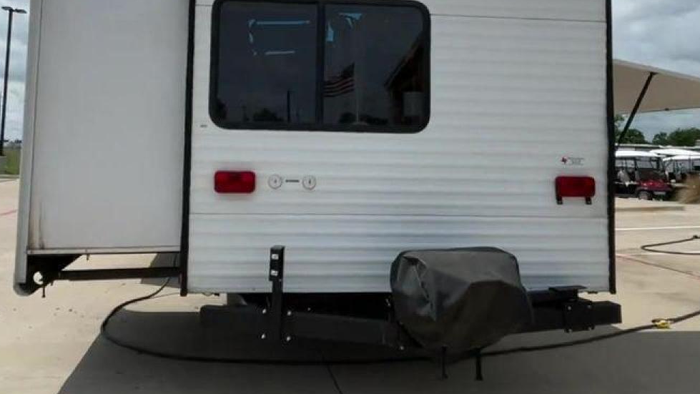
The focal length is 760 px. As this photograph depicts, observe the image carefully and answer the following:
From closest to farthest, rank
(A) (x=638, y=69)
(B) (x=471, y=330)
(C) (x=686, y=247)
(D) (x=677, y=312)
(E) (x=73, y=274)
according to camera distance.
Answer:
(B) (x=471, y=330)
(E) (x=73, y=274)
(A) (x=638, y=69)
(D) (x=677, y=312)
(C) (x=686, y=247)

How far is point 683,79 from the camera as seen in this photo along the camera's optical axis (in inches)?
245

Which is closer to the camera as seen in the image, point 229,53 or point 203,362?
point 229,53

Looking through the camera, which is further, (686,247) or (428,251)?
(686,247)

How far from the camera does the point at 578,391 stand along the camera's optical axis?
17.1 ft

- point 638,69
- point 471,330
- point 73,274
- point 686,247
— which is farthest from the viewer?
point 686,247

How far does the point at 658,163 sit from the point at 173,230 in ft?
118

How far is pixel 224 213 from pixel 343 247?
731mm

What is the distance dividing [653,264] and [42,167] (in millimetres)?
8808

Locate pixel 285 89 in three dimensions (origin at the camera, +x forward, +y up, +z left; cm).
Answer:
(452, 65, 39)

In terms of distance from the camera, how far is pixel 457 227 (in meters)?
4.65

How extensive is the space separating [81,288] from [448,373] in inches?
175

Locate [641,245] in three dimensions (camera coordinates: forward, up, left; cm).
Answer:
(1294, -76, -475)

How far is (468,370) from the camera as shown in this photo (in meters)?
5.57

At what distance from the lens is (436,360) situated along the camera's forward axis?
4.83 m

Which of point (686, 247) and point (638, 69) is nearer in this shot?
point (638, 69)

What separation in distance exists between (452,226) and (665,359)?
96.9 inches

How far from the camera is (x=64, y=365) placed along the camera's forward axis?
533cm

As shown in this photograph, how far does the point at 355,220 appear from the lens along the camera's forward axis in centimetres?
455

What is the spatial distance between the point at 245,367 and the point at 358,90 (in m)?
2.17

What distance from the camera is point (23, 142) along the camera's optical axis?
438 cm

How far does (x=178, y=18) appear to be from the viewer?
4552 millimetres

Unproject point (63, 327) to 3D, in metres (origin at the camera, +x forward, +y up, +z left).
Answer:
(6.37, -1.09, 2.42)
